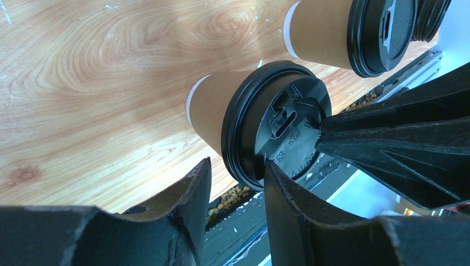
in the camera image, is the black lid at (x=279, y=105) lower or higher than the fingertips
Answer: higher
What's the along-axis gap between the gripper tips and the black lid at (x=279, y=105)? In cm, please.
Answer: 2
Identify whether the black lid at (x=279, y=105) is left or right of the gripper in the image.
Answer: right
